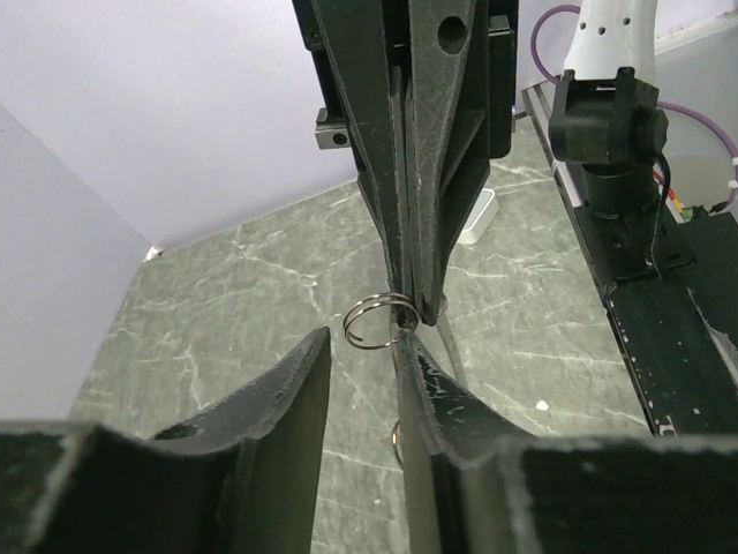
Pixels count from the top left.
- Camera distance of the spot at (106, 418) (centimeters)?
- 65.8 cm
- Does the camera see the spot at (647, 47) at a greater distance than the spot at (145, 24)?
- No
- What's the depth of the spot at (84, 264) in this frame (centimeters)?
- 80.4 cm
- How far back from the lens is the spot at (188, 317) (centimeters)?
- 72.5 cm
- i need the depth for the spot at (198, 146)
[centimeters]
- 79.2 cm
- How far is the spot at (460, 411) from where the picture was taken (centimeters)?
- 8.5 cm
- Between the spot at (647, 47) and the spot at (188, 317), how far is it (centimeters)?
- 63.5 cm
- what is distance between the spot at (145, 24) and the spot at (84, 264)
[centimeters]
- 37.9 cm
